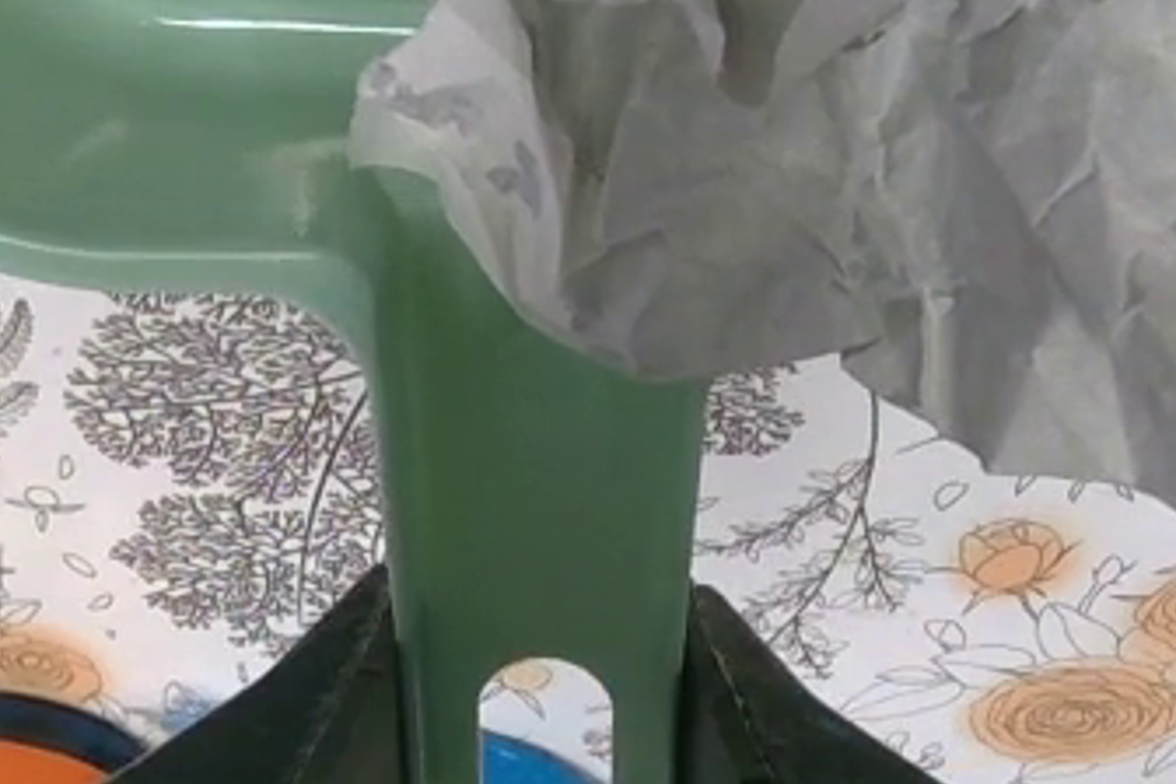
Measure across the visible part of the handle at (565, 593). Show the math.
Physical span ≈ 2.5 cm
Edges: (393, 593), (687, 593)
Apparent span = 687 - 393 = 294 px
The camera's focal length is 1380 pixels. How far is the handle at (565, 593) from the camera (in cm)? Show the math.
Distance = focal length × physical span / apparent span = 1380 × 2.5 / 294 = 11.7 cm
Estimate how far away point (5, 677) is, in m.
0.278
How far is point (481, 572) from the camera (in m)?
0.116
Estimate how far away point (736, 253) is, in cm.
10.1
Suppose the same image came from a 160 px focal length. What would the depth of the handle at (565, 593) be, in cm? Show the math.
Distance = focal length × physical span / apparent span = 160 × 2.5 / 294 = 1.4 cm
